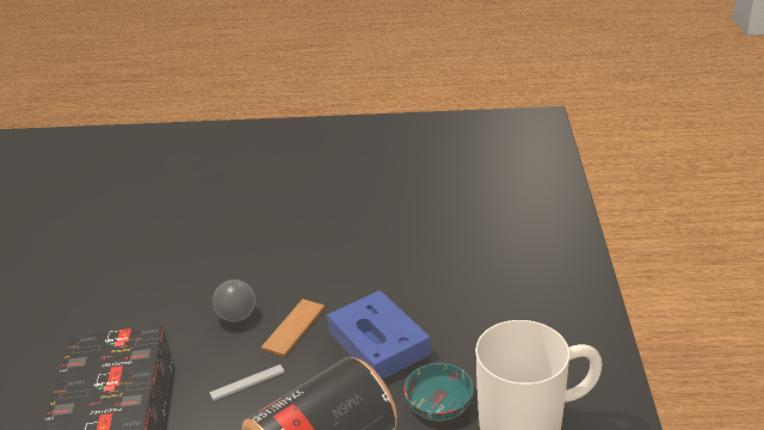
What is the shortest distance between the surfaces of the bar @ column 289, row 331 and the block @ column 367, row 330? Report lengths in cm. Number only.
2.2
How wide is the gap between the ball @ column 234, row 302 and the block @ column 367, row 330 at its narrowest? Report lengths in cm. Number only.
8.0
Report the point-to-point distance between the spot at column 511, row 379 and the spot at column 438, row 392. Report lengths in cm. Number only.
6.7
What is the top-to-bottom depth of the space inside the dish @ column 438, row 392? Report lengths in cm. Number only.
1.2
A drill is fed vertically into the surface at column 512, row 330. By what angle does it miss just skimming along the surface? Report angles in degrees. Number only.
1
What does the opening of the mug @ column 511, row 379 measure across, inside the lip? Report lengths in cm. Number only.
7.3
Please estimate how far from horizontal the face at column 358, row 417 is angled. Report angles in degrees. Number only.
56
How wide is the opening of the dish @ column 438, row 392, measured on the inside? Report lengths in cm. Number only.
5.9
